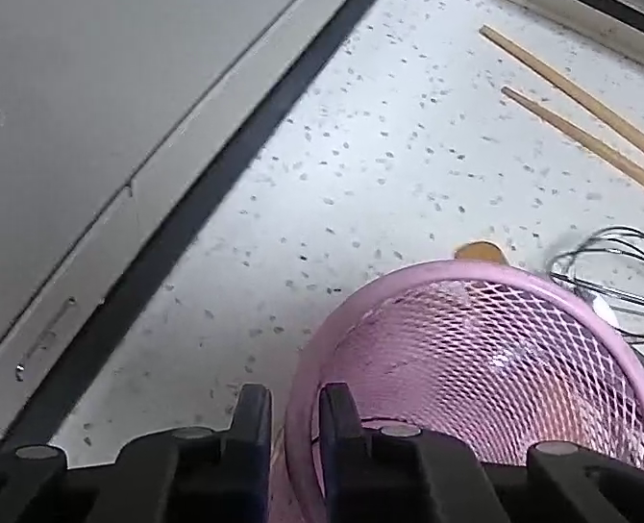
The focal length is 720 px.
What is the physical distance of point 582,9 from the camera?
384 millimetres

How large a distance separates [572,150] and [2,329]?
0.903 feet

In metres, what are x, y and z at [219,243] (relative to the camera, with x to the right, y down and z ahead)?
(-0.039, -0.007, 0.273)

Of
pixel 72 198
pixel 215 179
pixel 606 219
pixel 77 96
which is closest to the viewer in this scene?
pixel 77 96

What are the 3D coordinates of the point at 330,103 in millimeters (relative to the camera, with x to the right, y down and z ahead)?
(4, -73, 326)

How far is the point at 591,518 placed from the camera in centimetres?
7.5

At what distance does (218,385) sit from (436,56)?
0.698 feet

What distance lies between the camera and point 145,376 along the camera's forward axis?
23.8 cm

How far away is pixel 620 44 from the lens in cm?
38.8

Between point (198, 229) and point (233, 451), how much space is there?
0.572ft

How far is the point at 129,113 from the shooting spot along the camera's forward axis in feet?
0.597

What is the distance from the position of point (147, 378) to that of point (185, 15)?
122 mm

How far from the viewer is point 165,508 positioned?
8.3cm

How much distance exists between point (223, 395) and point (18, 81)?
0.461 feet

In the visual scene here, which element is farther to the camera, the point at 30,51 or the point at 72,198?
the point at 72,198

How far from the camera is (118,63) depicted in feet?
0.534

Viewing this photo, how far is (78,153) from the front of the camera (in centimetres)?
16.5

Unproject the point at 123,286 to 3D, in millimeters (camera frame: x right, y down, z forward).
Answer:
(-72, 9, 251)

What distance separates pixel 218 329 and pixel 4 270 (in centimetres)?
10.6

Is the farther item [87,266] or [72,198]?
[87,266]

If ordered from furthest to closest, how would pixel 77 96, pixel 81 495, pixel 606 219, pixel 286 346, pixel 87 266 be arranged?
pixel 606 219 → pixel 286 346 → pixel 87 266 → pixel 77 96 → pixel 81 495

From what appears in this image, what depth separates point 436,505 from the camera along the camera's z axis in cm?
8.3

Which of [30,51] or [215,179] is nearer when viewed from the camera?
[30,51]
